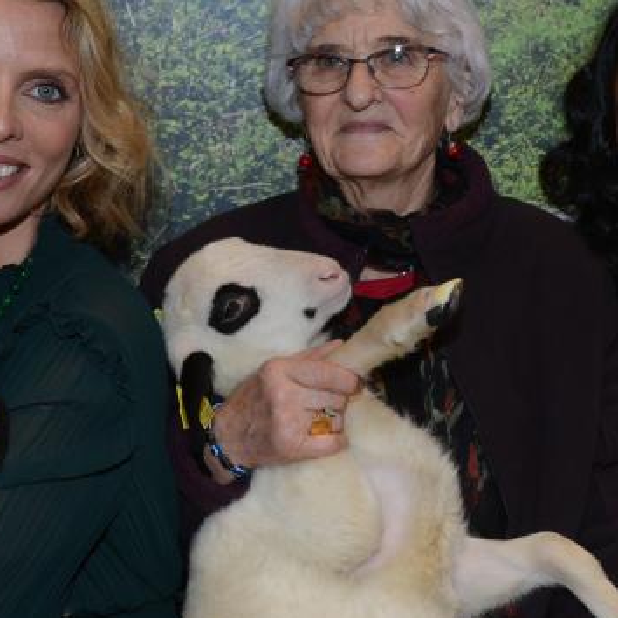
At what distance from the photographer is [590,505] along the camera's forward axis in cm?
311

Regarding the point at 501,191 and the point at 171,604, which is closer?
the point at 171,604

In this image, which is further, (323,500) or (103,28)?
(103,28)

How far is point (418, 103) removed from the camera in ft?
10.8

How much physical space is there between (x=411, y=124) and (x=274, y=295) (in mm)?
687

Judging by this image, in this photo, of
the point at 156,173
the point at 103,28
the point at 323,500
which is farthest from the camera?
the point at 156,173

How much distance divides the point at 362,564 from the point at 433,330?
51 centimetres

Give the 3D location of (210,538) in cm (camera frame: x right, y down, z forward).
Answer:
(-20, 47, 275)

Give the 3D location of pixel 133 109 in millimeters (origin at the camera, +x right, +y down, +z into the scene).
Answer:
(-416, -474, 3263)

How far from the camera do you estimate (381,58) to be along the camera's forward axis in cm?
330

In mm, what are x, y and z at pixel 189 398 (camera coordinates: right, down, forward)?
(-249, 188, 2812)

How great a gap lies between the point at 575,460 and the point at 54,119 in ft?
4.60

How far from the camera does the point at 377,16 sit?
3.32 m

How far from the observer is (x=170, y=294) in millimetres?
2953

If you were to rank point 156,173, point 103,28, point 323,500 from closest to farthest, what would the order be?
point 323,500 → point 103,28 → point 156,173

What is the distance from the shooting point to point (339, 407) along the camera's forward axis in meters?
2.68

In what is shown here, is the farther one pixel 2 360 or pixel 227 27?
pixel 227 27

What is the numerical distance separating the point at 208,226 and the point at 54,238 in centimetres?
53

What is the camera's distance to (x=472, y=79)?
136 inches

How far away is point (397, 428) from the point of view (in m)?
2.85

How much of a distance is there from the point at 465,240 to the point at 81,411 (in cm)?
110

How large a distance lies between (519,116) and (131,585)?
6.32ft

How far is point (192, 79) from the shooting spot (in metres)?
3.99
